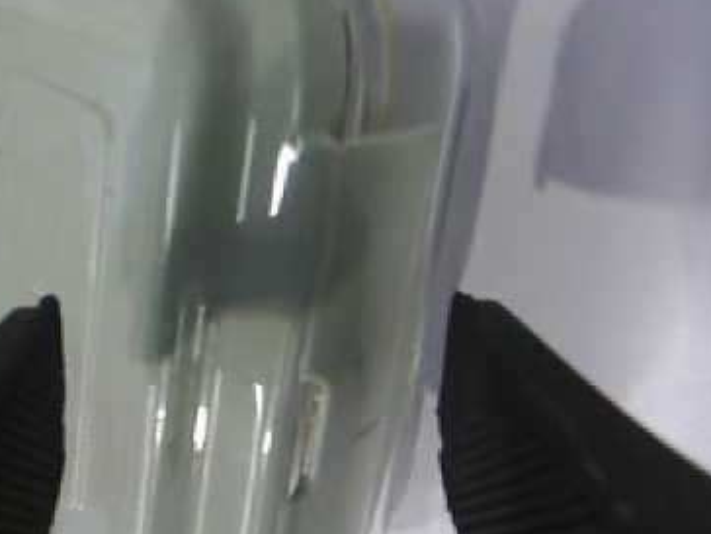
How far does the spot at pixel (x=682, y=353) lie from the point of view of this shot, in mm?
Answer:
I'd estimate 147mm.
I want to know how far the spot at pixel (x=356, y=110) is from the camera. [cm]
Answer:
Somewhere near 11.6cm.
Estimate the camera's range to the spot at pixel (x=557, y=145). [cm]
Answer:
Estimated at 15.2cm.
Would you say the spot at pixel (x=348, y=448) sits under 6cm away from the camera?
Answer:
no
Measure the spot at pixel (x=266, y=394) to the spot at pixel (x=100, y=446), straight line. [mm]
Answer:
About 36mm apart.
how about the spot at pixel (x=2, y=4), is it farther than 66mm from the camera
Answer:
yes
